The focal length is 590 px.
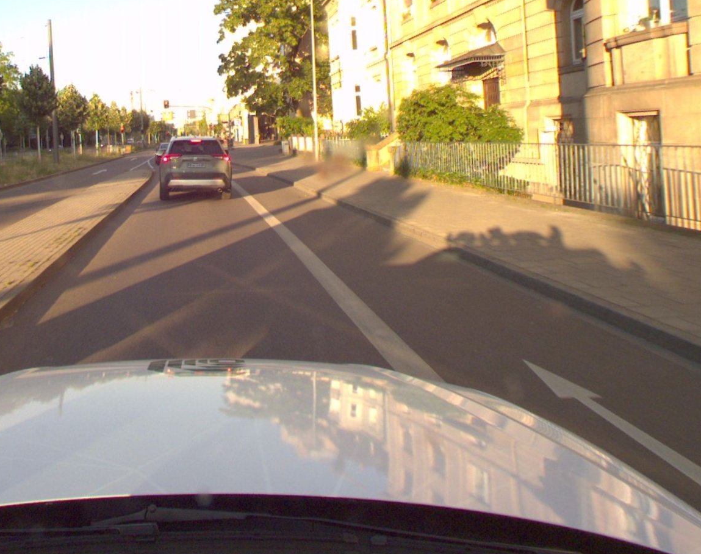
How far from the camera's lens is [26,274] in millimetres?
5939

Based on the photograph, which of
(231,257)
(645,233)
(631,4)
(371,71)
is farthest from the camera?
(371,71)

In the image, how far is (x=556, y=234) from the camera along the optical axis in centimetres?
910

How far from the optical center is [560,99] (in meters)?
17.2

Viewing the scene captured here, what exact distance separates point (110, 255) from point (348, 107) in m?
28.1

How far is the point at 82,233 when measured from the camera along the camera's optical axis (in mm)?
8517

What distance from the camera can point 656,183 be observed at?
1148 cm

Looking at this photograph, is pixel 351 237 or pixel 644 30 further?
pixel 644 30

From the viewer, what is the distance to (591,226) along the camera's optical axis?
31.2ft

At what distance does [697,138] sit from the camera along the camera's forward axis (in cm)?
992

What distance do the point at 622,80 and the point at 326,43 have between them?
35336 millimetres

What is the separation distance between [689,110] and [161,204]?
9991 mm

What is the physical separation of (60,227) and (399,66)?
22.6 meters

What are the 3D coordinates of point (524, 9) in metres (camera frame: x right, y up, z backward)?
(4.99, 7.70, -18.01)

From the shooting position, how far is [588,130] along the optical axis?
12532mm

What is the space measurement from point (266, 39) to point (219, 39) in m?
5.19

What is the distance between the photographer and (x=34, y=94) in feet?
98.5

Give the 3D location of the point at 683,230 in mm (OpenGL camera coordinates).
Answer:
(3917, 688, -8743)

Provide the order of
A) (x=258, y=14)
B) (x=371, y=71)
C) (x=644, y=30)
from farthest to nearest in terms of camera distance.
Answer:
(x=258, y=14) > (x=371, y=71) > (x=644, y=30)

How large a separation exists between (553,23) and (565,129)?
284cm

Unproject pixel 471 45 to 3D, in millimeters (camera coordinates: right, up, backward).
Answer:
(4166, 7982, -21432)

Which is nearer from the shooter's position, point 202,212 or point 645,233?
point 645,233

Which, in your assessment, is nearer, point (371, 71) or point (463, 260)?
point (463, 260)
